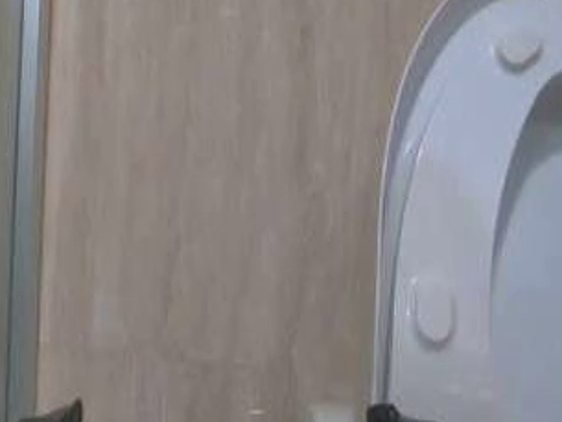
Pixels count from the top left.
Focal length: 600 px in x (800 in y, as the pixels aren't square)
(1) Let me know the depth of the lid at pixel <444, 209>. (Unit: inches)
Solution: 21.3 in
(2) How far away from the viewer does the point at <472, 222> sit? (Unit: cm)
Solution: 54.1 cm
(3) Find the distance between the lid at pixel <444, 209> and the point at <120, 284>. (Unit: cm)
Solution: 46.2 cm
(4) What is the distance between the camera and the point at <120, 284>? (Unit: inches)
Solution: 32.1 in
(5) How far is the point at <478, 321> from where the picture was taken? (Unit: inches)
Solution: 20.2 in
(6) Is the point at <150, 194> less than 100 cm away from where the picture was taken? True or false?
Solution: True
